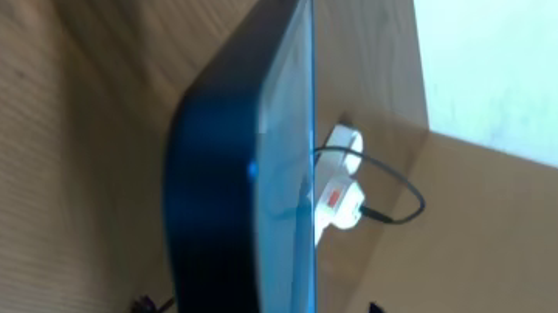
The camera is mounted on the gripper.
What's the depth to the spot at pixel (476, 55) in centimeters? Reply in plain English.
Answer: About 71.1 centimetres.
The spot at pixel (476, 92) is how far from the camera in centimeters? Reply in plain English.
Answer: Estimated at 79.6 centimetres.
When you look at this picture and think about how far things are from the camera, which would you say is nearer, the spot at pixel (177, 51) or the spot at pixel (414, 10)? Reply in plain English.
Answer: Going with the spot at pixel (177, 51).
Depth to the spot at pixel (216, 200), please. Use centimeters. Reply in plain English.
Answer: Approximately 6.1 centimetres.
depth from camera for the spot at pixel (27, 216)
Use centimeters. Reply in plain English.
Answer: Approximately 25.8 centimetres.
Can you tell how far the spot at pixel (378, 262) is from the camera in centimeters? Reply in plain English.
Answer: Roughly 92.7 centimetres.
